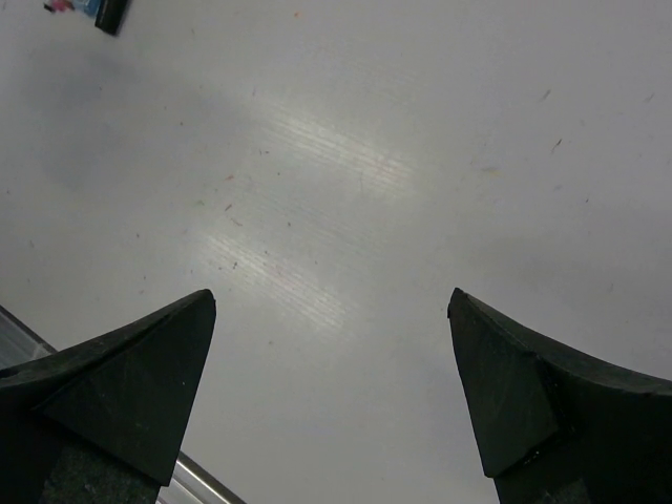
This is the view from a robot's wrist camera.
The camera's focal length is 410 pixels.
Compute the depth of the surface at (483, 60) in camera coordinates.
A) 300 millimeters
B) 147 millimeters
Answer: A) 300 millimeters
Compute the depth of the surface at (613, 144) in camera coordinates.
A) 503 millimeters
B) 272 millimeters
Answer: B) 272 millimeters
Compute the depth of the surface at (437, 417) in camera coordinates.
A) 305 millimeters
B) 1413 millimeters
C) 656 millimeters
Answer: A) 305 millimeters
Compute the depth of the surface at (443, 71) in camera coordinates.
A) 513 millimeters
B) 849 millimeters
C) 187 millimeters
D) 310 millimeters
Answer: D) 310 millimeters
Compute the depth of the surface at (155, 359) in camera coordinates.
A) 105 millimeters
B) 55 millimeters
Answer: A) 105 millimeters
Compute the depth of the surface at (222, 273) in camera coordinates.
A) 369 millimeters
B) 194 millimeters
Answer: A) 369 millimeters
